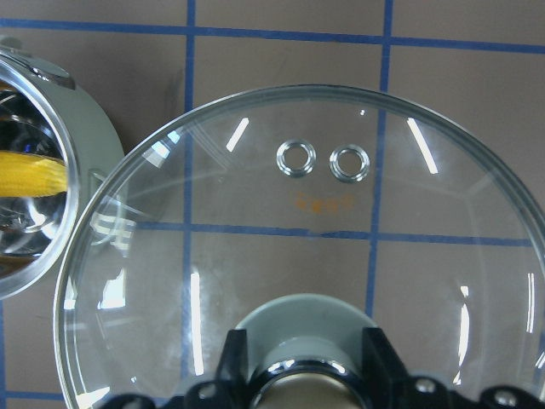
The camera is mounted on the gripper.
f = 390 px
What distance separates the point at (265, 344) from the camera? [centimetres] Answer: 15.2 centimetres
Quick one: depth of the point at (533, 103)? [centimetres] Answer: 48.0 centimetres
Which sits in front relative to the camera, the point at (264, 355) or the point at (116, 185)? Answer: the point at (264, 355)
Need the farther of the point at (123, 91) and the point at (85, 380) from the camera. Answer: the point at (123, 91)
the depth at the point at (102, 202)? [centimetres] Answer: 20.1 centimetres
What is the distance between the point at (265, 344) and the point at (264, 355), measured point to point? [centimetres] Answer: 0.4 centimetres
